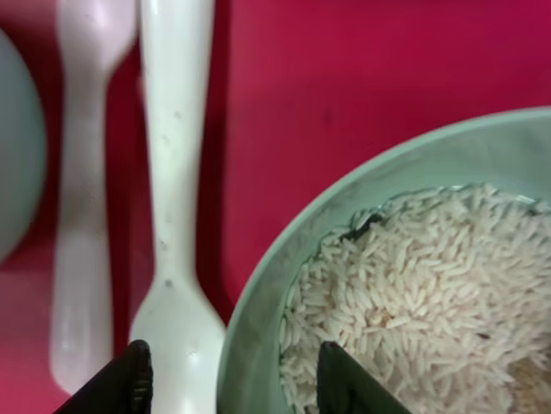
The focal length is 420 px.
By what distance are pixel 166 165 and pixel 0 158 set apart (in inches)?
1.69

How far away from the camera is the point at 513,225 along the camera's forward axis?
117mm

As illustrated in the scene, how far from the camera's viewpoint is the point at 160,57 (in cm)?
11.8

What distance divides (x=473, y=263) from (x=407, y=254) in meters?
0.017

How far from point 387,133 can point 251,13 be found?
5.3cm

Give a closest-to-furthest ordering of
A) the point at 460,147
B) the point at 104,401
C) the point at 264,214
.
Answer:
1. the point at 104,401
2. the point at 460,147
3. the point at 264,214

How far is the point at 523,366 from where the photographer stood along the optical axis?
0.116 metres

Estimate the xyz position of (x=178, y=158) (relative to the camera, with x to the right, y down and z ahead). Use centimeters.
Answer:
(-2.8, -1.4, 11.9)

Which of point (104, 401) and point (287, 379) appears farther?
point (287, 379)

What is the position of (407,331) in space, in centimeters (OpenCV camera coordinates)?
(3.5, 3.4, 11.8)

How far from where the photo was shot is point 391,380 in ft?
0.383

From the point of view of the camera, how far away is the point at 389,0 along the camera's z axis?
0.119m

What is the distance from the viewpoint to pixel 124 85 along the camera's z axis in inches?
4.94

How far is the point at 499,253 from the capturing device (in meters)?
0.118

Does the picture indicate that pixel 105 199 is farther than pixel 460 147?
Yes

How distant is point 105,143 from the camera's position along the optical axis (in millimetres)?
128

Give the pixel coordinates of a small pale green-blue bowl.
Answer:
(368,168)

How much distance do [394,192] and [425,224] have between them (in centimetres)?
1.2
